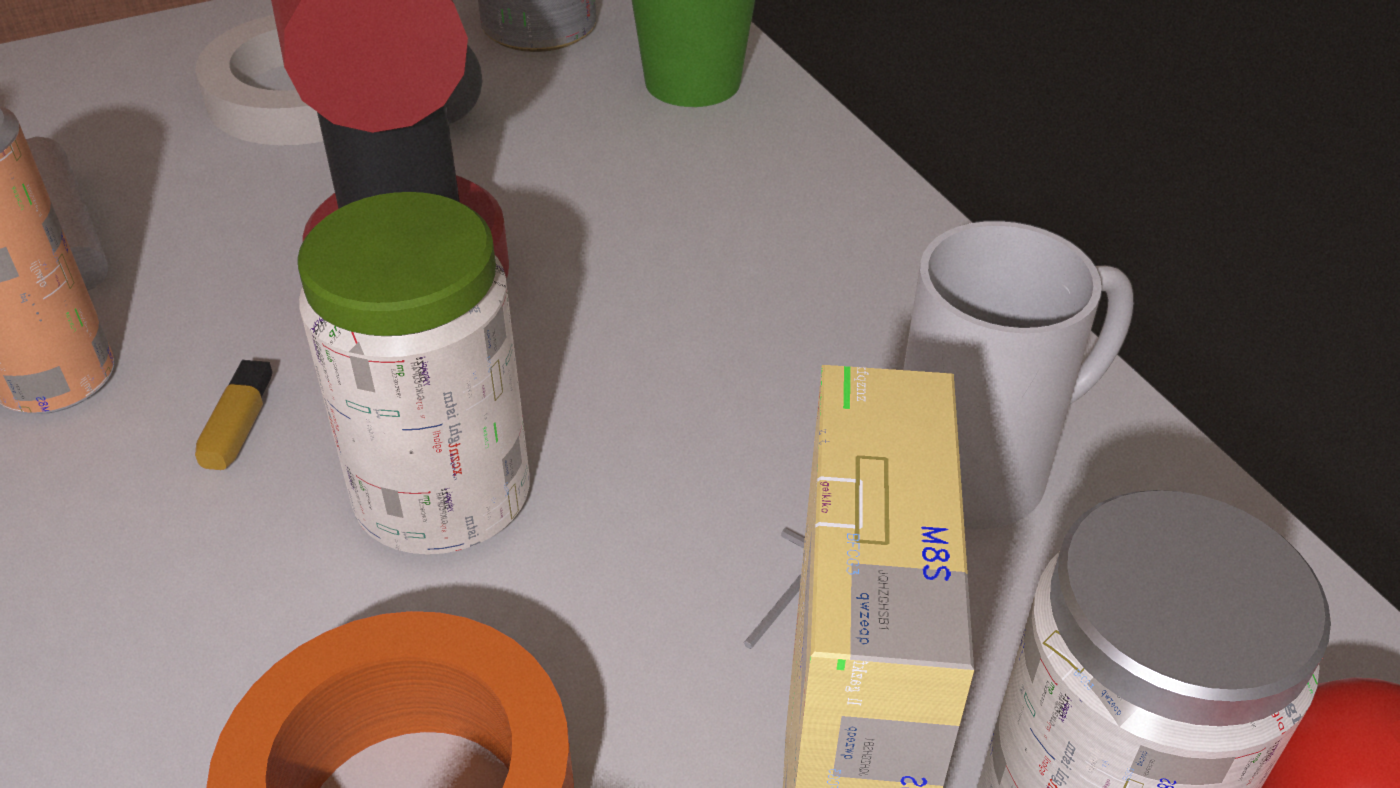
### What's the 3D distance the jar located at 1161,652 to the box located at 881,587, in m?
0.081 m

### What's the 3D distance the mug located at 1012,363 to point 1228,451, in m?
1.550 m

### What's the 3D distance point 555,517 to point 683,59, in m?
0.323 m

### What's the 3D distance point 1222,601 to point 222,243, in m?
0.529 m

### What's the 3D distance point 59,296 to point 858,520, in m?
0.402 m

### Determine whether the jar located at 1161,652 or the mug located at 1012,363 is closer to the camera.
The jar

